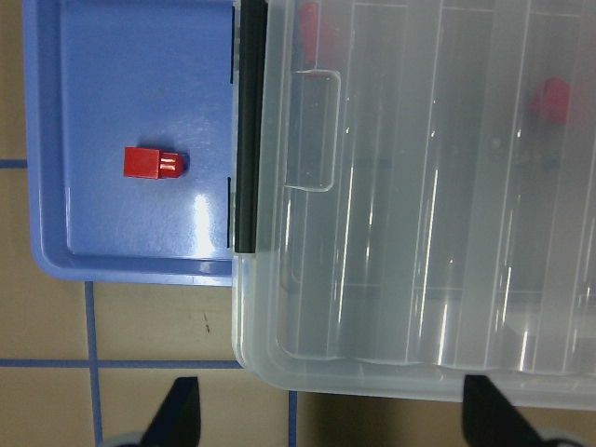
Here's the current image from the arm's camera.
distance from camera to point (297,409):
51.9 cm
est. distance point (19,380) to point (297,409):
33.7 cm
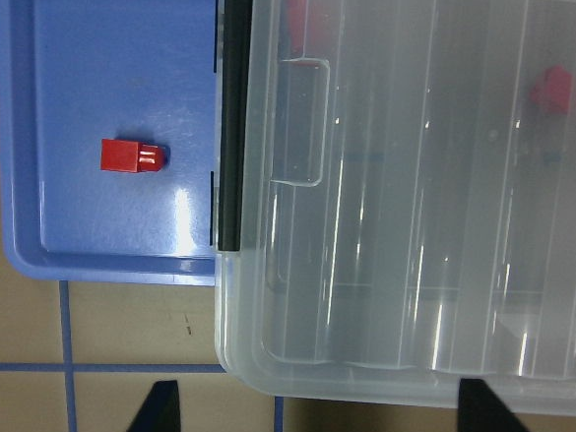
distance from camera to point (103,71):
47.0 cm
est. distance point (91,246) to point (103,71):
18.5 cm
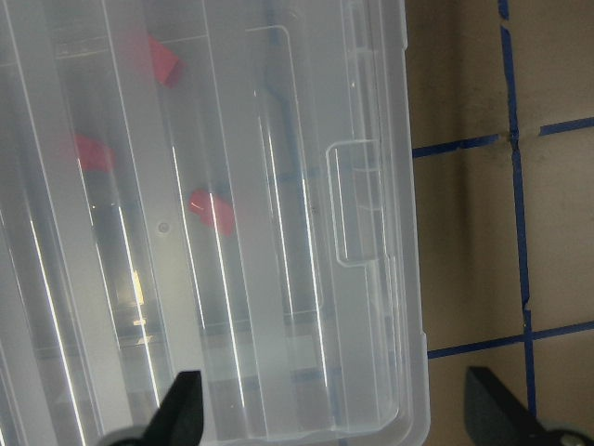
distance from camera to point (486,136):
46.7 cm
est. distance point (462,365) to point (461,84):
32.7 cm
